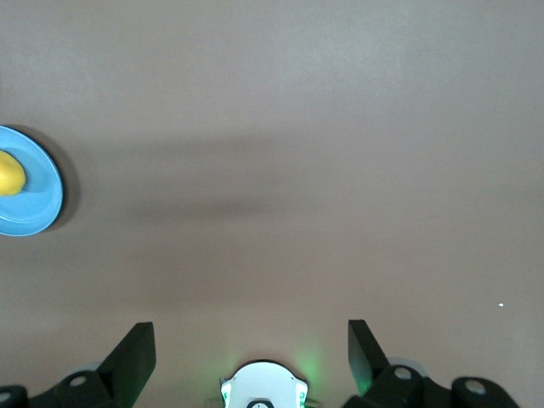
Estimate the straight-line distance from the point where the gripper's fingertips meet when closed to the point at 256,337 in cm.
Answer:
55.1

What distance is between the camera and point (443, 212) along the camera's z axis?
570 mm

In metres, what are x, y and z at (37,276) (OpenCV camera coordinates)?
(-0.469, 0.141, 0.646)

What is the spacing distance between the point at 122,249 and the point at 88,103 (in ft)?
0.868

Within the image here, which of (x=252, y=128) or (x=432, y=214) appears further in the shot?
(x=432, y=214)

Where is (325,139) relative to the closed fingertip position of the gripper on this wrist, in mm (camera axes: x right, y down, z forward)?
(95, -167, 373)

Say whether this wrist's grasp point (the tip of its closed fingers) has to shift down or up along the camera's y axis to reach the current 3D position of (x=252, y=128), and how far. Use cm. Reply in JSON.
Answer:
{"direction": "up", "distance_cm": 18.4}

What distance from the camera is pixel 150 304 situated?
65.7 cm

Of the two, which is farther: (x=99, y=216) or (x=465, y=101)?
(x=99, y=216)

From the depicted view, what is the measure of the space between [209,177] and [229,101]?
0.131 metres

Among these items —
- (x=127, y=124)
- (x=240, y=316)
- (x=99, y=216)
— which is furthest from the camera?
(x=240, y=316)

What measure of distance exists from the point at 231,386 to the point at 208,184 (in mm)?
439

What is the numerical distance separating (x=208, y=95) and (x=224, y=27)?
0.333 ft

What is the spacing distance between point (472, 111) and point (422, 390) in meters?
0.535

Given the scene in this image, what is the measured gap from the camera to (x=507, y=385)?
2.266ft

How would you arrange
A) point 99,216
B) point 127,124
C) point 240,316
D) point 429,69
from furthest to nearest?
point 240,316 > point 99,216 > point 127,124 > point 429,69

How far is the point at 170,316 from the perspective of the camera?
665mm

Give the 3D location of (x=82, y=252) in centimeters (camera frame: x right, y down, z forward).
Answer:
(-36.7, 9.1, 62.4)

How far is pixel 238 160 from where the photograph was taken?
0.553 m

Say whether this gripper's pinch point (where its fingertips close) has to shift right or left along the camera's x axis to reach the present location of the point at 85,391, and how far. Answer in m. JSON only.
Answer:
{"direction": "left", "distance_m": 0.046}

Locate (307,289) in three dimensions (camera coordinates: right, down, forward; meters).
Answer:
(0.064, 0.161, 0.632)

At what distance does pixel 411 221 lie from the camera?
0.578m

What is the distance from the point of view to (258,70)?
0.505m

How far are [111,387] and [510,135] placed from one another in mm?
624

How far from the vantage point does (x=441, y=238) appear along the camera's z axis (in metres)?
0.586

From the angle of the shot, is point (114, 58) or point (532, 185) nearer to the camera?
point (114, 58)

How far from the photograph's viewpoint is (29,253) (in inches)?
24.76
